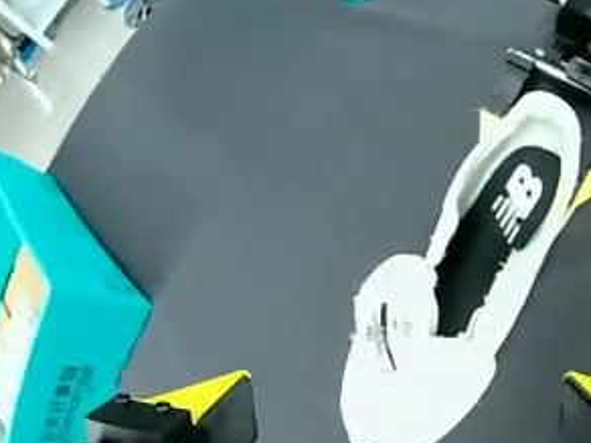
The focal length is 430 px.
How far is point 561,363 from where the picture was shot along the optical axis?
0.907 feet

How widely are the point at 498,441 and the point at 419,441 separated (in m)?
0.078

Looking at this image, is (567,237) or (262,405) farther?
(262,405)

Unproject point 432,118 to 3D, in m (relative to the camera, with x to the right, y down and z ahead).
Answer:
(0.122, -0.095, 0.369)

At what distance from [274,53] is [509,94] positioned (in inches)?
10.42

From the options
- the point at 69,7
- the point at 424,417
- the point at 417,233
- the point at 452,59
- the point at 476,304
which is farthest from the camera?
the point at 69,7

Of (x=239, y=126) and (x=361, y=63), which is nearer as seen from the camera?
(x=361, y=63)

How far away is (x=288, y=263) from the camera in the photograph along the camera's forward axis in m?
0.388

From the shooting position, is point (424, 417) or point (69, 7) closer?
point (424, 417)

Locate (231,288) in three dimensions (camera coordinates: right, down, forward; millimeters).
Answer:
(-63, 63, 405)

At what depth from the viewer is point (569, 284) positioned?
0.288 metres

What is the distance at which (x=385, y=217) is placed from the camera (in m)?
0.363

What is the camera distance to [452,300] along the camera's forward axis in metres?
0.298

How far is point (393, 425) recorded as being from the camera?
0.267 m

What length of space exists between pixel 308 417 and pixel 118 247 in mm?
288

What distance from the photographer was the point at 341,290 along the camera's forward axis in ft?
1.192

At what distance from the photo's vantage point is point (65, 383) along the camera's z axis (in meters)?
0.372

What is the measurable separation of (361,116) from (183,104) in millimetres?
225

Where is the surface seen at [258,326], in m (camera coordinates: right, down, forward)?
(-0.037, 0.095, 0.385)

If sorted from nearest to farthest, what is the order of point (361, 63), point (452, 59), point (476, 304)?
point (476, 304), point (452, 59), point (361, 63)

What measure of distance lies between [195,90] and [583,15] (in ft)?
1.364

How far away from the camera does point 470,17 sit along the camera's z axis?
0.381 metres

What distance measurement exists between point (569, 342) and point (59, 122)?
2335mm
